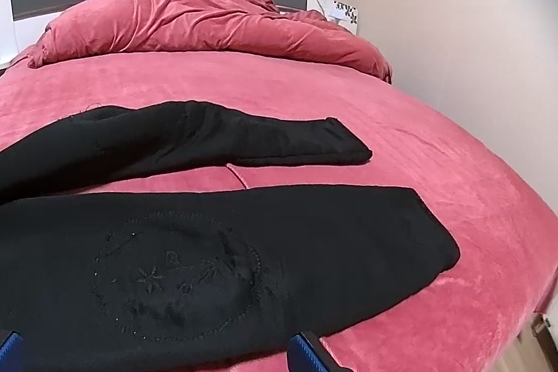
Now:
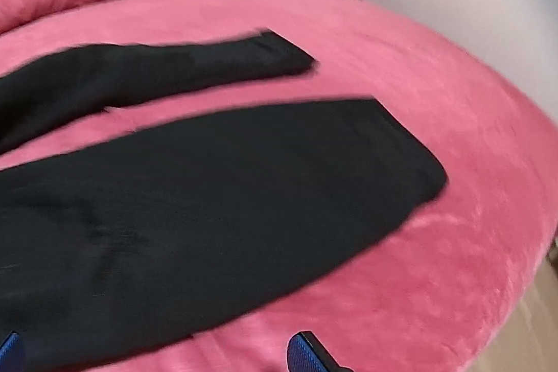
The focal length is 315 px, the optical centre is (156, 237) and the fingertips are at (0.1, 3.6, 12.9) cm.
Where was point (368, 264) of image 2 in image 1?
[405, 305]
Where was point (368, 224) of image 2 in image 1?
[403, 284]
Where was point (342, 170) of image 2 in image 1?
[393, 242]
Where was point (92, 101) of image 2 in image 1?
[212, 154]
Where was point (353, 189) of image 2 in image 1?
[399, 256]
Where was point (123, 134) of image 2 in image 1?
[241, 188]
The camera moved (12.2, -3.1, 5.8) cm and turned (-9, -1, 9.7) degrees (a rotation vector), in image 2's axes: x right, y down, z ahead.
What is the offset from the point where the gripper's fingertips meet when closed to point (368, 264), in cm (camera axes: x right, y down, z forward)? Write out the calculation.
Match in image 1: (405, 305)
Lens distortion: too large to triangulate
Estimated depth ≈ 18.0 cm
Right of the camera ≈ 14.6 cm
Down from the camera ≈ 1.9 cm
From the fingertips = (right, down, depth) - fingertips = (14.6, 1.9, 18.0) - (0.1, 3.6, 12.9) = (14.5, -1.7, 5.1) cm
Would the fingertips close on that exact spot? no
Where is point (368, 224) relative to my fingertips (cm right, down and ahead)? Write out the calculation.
Match in image 1: (403, 284)
Lens distortion: too large to triangulate
Estimated depth ≈ 19.1 cm
Right of the camera ≈ 15.5 cm
Down from the camera ≈ -0.9 cm
From the fingertips = (right, down, depth) - fingertips = (15.5, -0.9, 19.1) - (0.1, 3.6, 12.9) = (15.4, -4.5, 6.2) cm
Would the fingertips close on that exact spot? no
